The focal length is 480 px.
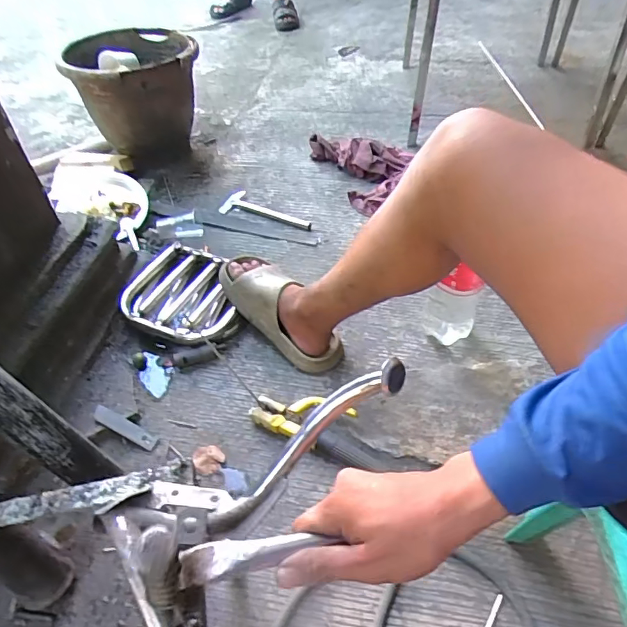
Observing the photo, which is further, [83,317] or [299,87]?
[299,87]

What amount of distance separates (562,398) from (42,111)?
1.958 metres

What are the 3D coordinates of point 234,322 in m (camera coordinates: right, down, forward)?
(-0.155, 0.018, 0.949)

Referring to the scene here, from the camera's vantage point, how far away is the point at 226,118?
63.88 inches

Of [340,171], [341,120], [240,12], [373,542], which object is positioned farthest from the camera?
[240,12]

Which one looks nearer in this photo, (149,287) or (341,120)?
(149,287)

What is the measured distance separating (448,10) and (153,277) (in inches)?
77.07

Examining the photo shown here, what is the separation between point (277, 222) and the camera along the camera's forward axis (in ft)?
3.917

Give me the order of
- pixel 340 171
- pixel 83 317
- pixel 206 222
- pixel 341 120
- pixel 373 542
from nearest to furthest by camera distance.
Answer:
pixel 373 542 → pixel 83 317 → pixel 206 222 → pixel 340 171 → pixel 341 120

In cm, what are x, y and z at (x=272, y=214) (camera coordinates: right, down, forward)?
(-10.2, -24.9, 121.7)

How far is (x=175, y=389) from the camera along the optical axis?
0.876 m

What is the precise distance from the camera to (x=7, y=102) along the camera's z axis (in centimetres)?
173.9

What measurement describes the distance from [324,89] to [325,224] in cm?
83.1

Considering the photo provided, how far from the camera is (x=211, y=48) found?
2039 mm

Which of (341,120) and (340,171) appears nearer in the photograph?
(340,171)

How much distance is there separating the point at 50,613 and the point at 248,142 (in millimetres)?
1272

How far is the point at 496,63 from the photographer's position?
179.1 cm

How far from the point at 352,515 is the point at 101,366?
0.701 meters

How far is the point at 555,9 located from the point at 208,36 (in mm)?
1416

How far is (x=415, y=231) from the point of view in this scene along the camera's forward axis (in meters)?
0.548

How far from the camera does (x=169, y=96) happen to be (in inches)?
48.69

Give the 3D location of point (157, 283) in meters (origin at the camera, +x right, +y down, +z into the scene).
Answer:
(-0.329, -0.064, 1.020)

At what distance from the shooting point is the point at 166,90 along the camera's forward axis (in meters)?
1.217
